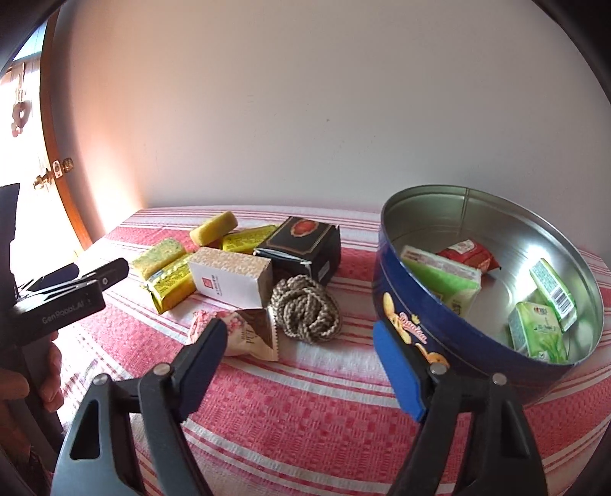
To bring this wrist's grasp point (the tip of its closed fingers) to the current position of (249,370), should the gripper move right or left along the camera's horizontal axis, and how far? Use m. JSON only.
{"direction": "left", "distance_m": 0.037}

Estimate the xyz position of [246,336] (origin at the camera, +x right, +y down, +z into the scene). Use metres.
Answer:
(-0.038, 0.055, 0.160)

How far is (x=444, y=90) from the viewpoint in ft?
0.669

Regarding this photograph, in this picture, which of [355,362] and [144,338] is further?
[144,338]

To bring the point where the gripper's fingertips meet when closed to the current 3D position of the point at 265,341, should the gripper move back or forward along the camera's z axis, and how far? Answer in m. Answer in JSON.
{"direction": "forward", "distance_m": 0.036}

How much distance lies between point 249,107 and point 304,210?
19.2cm

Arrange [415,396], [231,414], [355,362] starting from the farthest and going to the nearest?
[355,362] > [231,414] > [415,396]

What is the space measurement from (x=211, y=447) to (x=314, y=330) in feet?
0.361

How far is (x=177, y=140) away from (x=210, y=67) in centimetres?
16.3

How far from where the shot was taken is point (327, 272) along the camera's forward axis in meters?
0.213

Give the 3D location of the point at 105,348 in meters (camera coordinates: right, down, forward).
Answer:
(-0.197, 0.091, 0.167)

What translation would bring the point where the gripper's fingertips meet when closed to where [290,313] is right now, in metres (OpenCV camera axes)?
(-0.007, 0.002, 0.033)

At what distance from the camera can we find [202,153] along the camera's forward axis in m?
0.380

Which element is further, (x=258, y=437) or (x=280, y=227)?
(x=280, y=227)

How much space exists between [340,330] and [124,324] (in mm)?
221

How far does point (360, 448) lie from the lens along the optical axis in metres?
0.103

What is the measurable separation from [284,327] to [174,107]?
0.440 meters

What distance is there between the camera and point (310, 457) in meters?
0.102

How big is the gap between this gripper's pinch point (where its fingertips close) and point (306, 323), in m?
0.033

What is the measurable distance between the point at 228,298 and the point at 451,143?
0.338 meters

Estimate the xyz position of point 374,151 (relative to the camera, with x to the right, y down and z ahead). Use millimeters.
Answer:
(107, -152, 295)

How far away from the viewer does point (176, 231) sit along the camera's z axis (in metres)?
0.354

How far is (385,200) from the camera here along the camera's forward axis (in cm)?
33.4

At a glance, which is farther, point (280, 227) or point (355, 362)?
point (280, 227)

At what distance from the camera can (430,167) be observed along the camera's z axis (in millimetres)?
278

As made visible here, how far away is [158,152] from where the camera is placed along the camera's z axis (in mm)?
404

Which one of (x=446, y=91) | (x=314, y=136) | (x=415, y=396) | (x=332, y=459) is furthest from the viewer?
(x=314, y=136)
